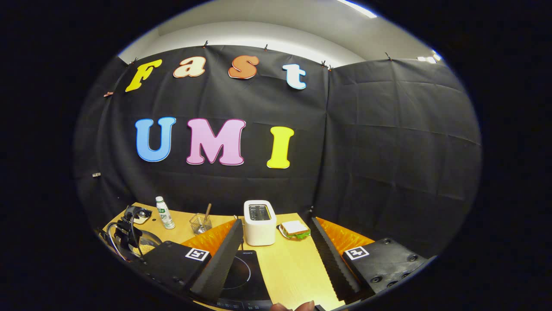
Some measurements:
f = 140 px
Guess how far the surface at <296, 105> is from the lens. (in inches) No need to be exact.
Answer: Looks like 40 inches.
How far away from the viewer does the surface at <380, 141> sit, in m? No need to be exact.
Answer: I'd estimate 0.74 meters.
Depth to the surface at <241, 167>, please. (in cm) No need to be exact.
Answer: Somewhere near 90 centimeters.
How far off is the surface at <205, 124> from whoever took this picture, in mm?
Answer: Close to 804 millimeters.
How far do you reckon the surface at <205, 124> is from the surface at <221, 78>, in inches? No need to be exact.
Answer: I'd say 16 inches.
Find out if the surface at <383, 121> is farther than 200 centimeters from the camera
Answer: no
